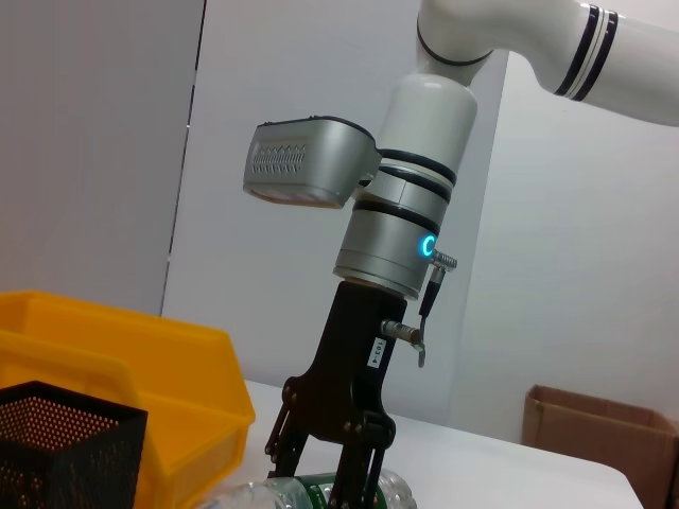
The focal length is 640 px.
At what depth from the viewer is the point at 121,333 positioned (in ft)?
1.732

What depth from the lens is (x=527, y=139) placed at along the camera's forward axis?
2.636 meters

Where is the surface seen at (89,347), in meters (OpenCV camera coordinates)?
(-0.199, 0.074, 0.534)

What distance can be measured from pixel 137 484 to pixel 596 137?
2.584 m

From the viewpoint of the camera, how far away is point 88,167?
2.239ft

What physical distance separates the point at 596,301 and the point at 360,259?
2480mm

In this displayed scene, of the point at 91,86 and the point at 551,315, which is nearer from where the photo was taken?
the point at 91,86

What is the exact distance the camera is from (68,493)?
27.9 centimetres

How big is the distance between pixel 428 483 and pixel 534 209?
2.218 m

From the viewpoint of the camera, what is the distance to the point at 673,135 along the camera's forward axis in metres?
2.557

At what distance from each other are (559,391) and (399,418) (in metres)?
2.050

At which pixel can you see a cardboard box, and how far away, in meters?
(594, 439), 2.353 meters

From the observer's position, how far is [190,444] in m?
0.495

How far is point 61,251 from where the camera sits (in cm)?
66.2

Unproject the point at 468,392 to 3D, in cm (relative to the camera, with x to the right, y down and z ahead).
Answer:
(57.2, 57.0, 272.6)

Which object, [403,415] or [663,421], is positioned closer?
[403,415]

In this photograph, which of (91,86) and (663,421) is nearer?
(91,86)

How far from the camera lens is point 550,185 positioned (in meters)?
2.632
